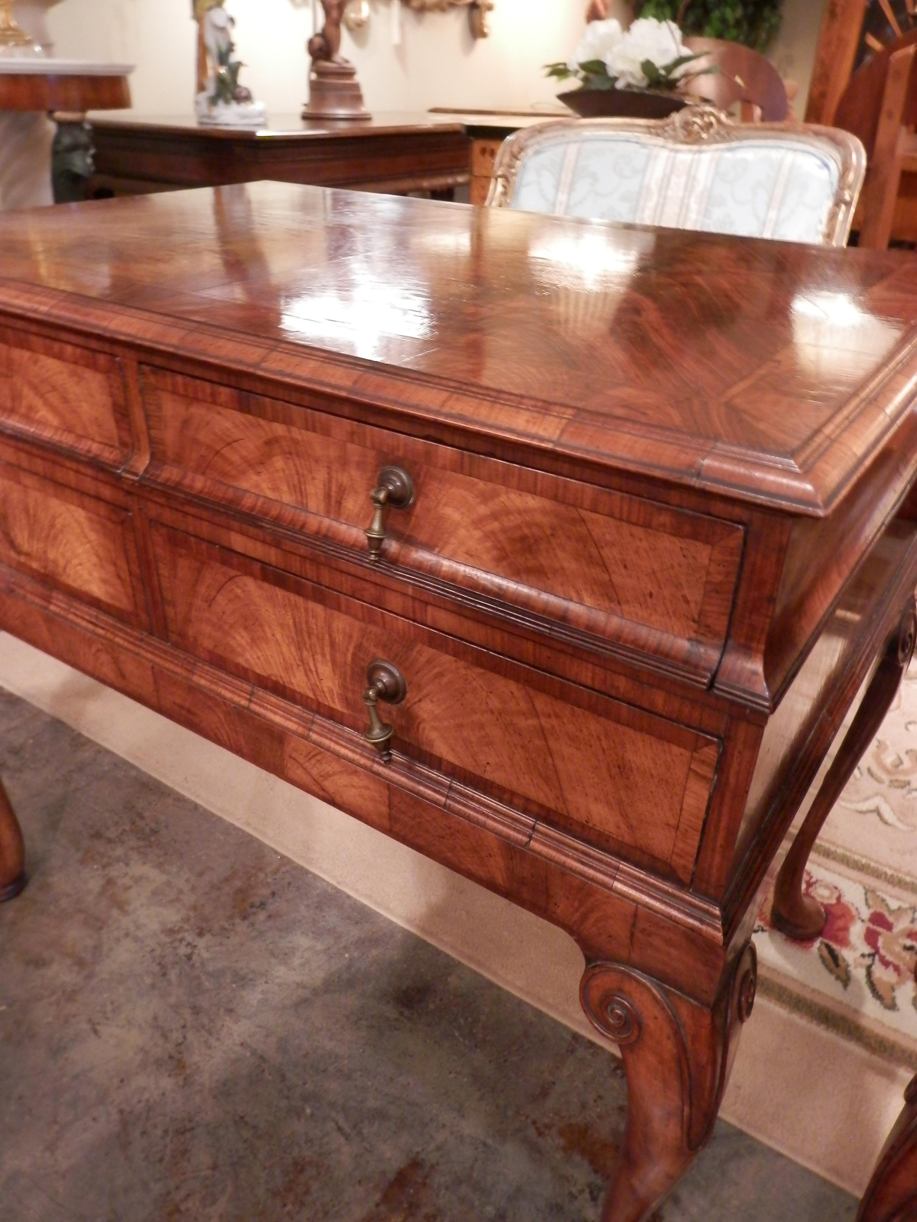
Question: how long the dark planter bowl near column 622, row 103 in real life
(A) 0.4 meters
(B) 0.3 meters
Answer: (B)

Question: Say how far the carved chair frame near column 699, row 134 is from the dark planter bowl near column 622, row 103.
(A) 0.8 meters
(B) 0.5 meters
(C) 2.0 meters
(D) 1.3 meters
Answer: (B)

Question: depth from camera for the carved chair frame near column 699, row 134
(A) 6.4 meters
(B) 3.7 meters
(C) 2.2 meters
Answer: (C)

